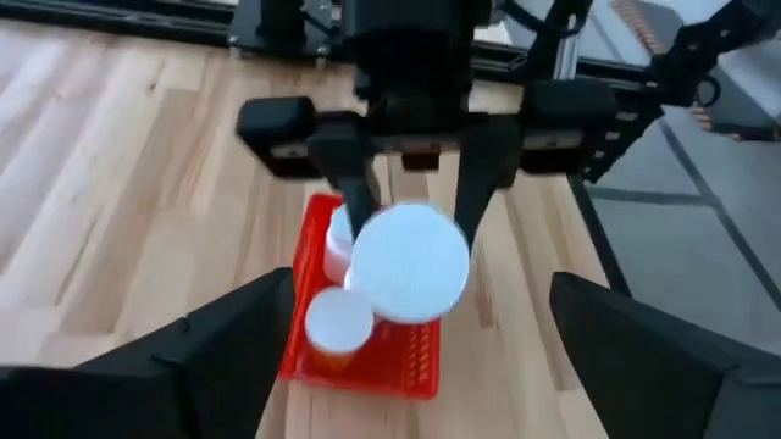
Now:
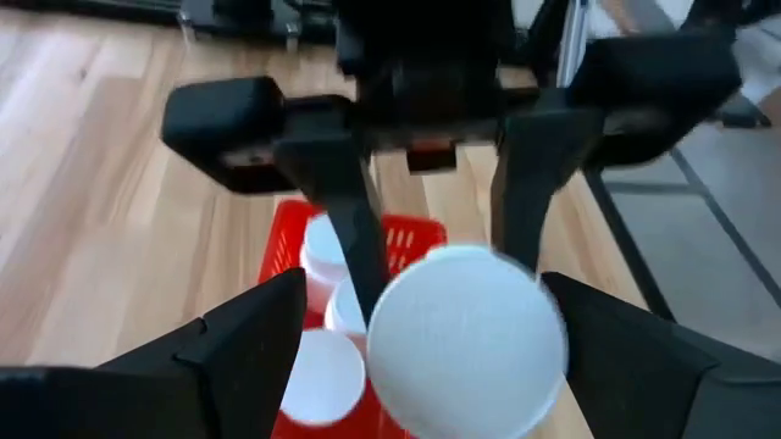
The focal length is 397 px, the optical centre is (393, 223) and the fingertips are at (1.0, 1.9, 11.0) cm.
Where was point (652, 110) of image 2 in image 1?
[577, 131]
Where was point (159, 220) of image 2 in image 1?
[215, 205]
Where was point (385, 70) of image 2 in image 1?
[383, 96]
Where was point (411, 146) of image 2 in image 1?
[404, 151]
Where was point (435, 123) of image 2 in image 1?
[417, 134]
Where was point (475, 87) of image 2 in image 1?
[443, 111]
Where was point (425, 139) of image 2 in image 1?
[411, 146]
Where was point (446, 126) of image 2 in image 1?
[425, 137]
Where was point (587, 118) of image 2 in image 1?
[515, 136]
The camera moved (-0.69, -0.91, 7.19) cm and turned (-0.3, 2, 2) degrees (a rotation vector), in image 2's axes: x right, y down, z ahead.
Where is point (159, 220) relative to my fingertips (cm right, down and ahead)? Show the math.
Same point in image 1: (215, 205)
Lens distortion: small
Without the rotation = (215, 205) rotated by (0.3, -2, -2) degrees = (197, 209)
Disparity in x = 197 - 159 = 38 px
Pixels from centre = 197 - 393 = -196 px
Depth = (focal length * move right - pixels from centre * move ahead) / disparity = (397 * (-0.69) - (-196) * 7.19) / 38 = (-273.93 - (-1409.24)) / 38 = 1135.31 / 38 = 29.9 cm
Right of the camera ≈ -17.8 cm
Down from the camera ≈ -0.2 cm
Offset = (right, down, depth) - fingertips = (-17.8, -0.2, 29.9) - (1.0, 1.9, 11.0) = (-18.8, -2.1, 18.9) cm
If I closed now, would that point be between the fingertips? no
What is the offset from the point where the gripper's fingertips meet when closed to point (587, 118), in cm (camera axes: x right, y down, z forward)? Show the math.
Same point in image 1: (515, 136)
Lens distortion: small
Without the rotation = (515, 136) rotated by (0.3, -2, -2) degrees = (497, 131)
Disparity in x = 497 - 587 = -90 px
Pixels from centre = 497 - 393 = 104 px
Depth = (focal length * move right - pixels from centre * move ahead) / disparity = (397 * (-0.69) - 104 * 7.19) / (-90) = (-273.93 - 747.76) / (-90) = -1021.69 / (-90) = 11.4 cm
Right of the camera = (x - centre x) * depth / focal length = (587 - 393) * 11.4 / 397 = 5.6 cm
Down from the camera = (y - centre y) * depth / focal length = (118 - 223) * 11.4 / 397 = -3.0 cm
Offset = (right, down, depth) - fingertips = (5.6, -3.0, 11.4) - (1.0, 1.9, 11.0) = (4.6, -4.9, 0.4) cm
If I closed now, would that point be between the fingertips? no
